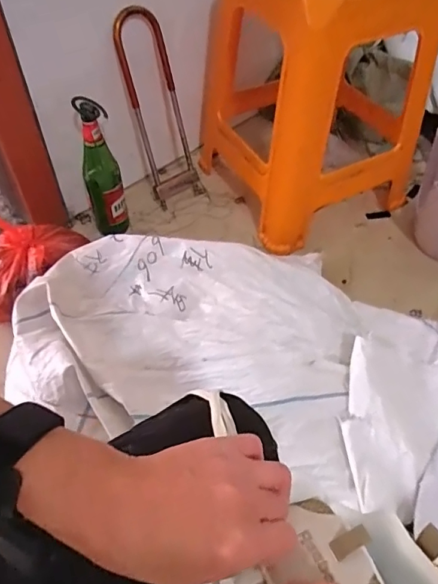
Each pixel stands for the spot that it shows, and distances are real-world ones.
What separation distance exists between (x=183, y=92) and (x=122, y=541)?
4.679 ft

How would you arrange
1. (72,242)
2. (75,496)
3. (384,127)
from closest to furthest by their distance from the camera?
(75,496) < (72,242) < (384,127)

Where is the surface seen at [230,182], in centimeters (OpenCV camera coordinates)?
(2.6, -24.6, 105.9)

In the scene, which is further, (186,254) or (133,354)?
(186,254)

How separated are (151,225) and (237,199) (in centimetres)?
20.0

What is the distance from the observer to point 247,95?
1.092m

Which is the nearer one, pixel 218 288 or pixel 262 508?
pixel 262 508

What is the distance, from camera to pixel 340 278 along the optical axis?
919mm

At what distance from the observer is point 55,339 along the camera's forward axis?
67.7cm

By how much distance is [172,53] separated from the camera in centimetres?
122.3

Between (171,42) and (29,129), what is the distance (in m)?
0.436

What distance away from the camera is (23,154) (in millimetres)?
1019

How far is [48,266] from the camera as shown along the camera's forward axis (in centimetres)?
78.9

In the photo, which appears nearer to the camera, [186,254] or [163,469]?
[163,469]

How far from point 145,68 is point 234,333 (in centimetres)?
62.6

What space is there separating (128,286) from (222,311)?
0.536 ft

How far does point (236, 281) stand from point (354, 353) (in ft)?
0.716

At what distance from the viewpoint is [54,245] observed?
0.832 meters

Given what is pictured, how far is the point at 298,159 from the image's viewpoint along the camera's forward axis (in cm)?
84.4

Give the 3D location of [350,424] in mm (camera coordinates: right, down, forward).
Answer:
(194, 195, 698)

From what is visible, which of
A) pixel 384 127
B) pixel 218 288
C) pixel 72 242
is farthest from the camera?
pixel 384 127

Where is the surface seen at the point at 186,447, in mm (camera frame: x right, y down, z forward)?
(-18, 88, 270)

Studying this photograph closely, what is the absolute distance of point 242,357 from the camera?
0.707 m
